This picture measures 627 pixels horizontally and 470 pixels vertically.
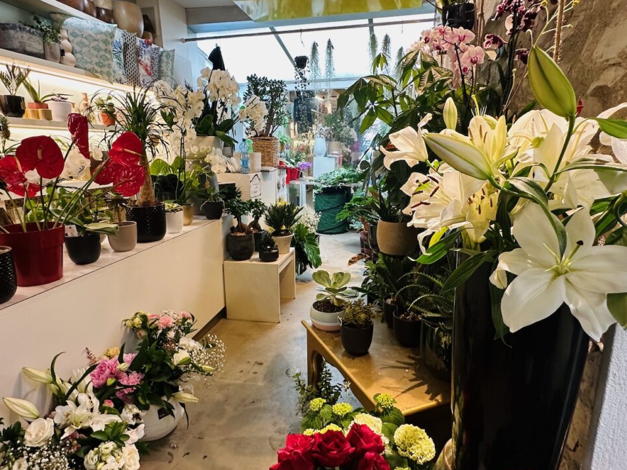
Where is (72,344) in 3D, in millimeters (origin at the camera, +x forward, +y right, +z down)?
(1430, -925, 419)

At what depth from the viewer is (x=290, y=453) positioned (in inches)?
25.0

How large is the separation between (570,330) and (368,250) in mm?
2059

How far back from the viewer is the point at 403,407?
1.13m

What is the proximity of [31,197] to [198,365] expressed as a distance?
941 mm

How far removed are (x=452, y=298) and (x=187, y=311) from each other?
173cm

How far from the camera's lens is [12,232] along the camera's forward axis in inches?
50.0

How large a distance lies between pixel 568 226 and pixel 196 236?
7.39 ft

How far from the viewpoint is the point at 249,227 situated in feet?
9.67

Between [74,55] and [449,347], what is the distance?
3.32 m

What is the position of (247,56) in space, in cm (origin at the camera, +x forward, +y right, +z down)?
(539, -95, -255)

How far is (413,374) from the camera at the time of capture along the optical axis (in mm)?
1286

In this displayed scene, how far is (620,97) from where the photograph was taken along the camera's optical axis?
80 cm

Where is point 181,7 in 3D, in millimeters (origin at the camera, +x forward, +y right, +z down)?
(4462, -1560, -2682)

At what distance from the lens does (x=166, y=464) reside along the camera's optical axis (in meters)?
1.62

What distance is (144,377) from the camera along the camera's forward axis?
1.56 metres

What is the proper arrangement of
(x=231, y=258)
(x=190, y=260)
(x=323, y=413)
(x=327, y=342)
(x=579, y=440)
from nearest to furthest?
1. (x=579, y=440)
2. (x=323, y=413)
3. (x=327, y=342)
4. (x=190, y=260)
5. (x=231, y=258)

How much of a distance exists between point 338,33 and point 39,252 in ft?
14.1

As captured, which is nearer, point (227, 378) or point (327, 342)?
point (327, 342)

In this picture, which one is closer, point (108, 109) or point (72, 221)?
point (72, 221)

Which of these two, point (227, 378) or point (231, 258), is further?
point (231, 258)

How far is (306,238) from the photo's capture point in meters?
3.70

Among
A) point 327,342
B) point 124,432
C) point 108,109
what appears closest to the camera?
point 124,432
